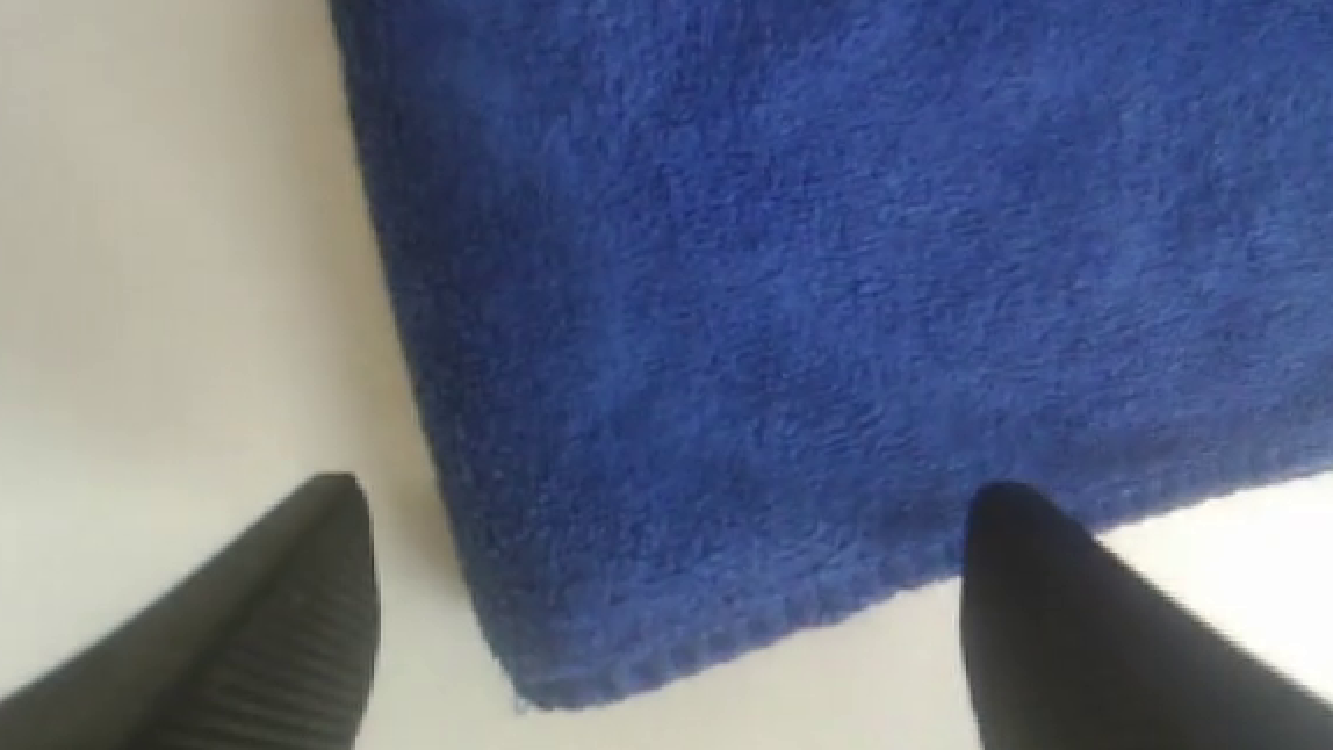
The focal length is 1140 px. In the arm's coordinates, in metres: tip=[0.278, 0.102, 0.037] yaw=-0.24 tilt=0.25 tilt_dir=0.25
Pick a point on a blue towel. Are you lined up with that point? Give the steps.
Blue towel: pixel (865, 135)
Going straight down, the gripper lands at: (633, 506)
Gap right in the image ≈ 0.031 m
Gap up in the image ≈ 0.042 m
Image right, in the arm's axes = (cos(yaw), sin(yaw)) = (cos(-0.24), sin(-0.24)) = (0.971, -0.238)
Image up, in the arm's axes = (-sin(yaw), cos(yaw)) = (0.238, 0.971)
Move = gap right · image right + gap up · image up = 0.031 · (0.971, -0.238) + 0.042 · (0.238, 0.971) = (0.040, 0.033) m
New position = tip + move = (0.278, 0.102) + (0.040, 0.033) = (0.318, 0.135) m
Distance to move = √(0.040² + 0.033²) = 0.052 m
Lined up (within 0.02 m)? 0.052 ≥ 0.02, so no
